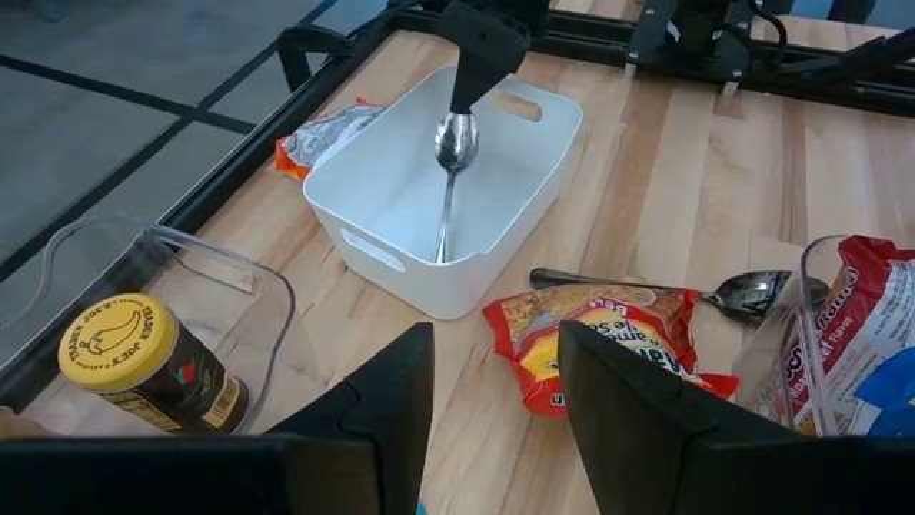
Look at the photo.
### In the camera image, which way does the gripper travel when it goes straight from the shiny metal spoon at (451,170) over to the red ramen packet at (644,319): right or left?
right

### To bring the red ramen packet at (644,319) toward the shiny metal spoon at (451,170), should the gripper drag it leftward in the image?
yes

